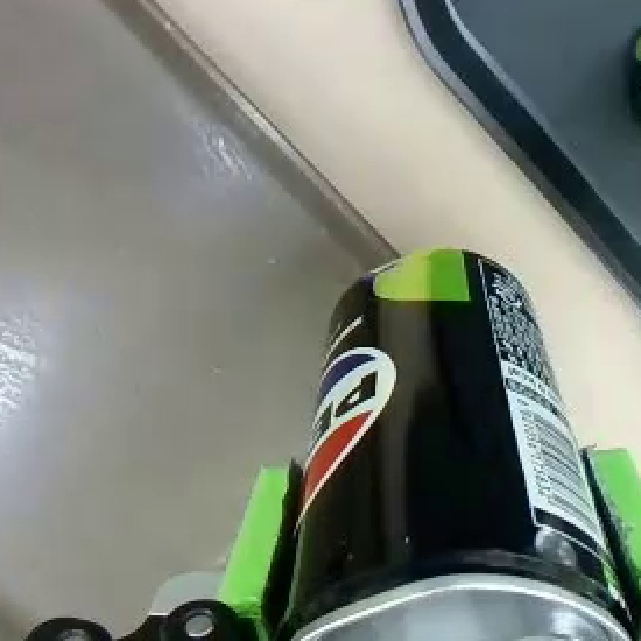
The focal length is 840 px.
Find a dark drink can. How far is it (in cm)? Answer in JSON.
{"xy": [455, 637], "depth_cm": 9.6}
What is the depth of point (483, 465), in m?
0.113
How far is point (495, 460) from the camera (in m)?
0.114
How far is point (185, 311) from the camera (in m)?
0.297
